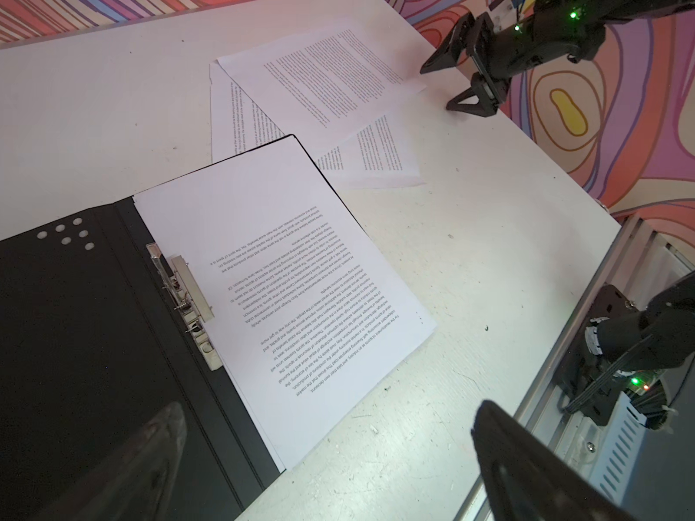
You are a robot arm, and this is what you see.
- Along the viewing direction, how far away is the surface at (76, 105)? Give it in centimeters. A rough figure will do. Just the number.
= 33
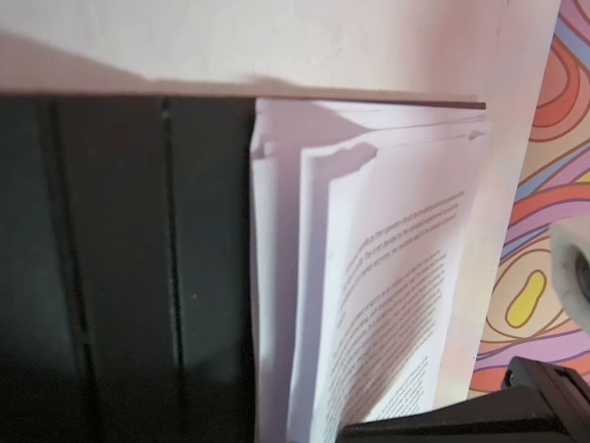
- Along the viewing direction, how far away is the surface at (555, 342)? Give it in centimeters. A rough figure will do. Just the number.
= 60
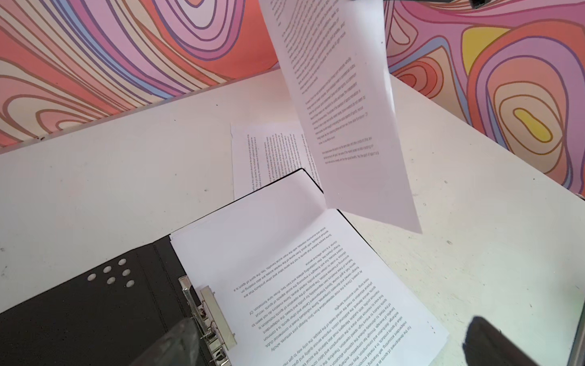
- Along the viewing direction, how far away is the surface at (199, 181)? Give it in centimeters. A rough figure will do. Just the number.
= 44
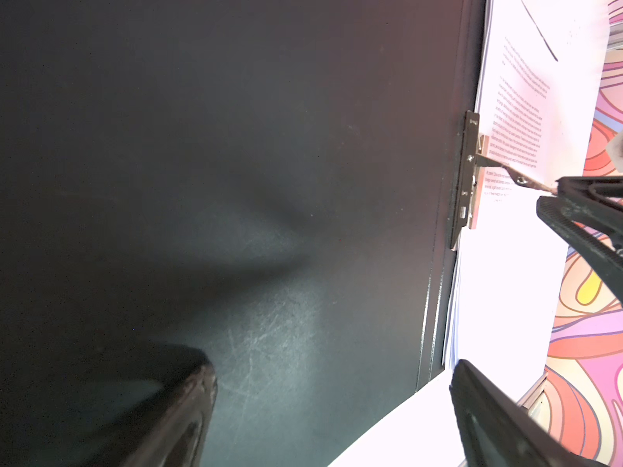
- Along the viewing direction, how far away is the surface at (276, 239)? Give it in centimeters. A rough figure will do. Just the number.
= 11
